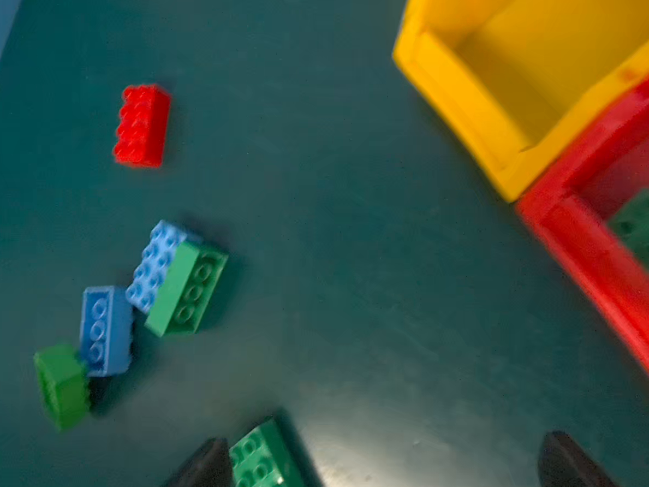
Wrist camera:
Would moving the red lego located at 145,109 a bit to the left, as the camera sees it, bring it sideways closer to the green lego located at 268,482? no
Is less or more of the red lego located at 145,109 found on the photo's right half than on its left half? less
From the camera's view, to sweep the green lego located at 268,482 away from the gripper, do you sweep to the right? no
